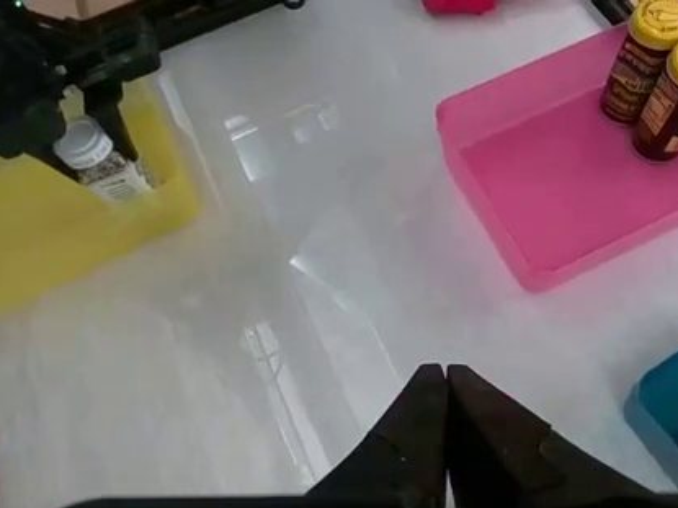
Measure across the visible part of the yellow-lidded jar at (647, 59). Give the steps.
True span ≈ 4.0 cm
Edges: (622, 44), (662, 69)
Span in pixels = √((662 - 622)² + (69 - 44)²) = 47 px
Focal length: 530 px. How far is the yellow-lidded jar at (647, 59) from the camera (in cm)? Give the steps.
Distance = focal length × true span / span in pixels = 530 × 4.0 / 47 = 45.1 cm
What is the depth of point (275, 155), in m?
0.543
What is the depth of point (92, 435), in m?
0.449
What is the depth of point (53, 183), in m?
0.550
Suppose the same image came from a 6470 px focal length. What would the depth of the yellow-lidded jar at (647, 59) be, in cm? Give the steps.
Distance = focal length × true span / span in pixels = 6470 × 4.0 / 47 = 550.6 cm
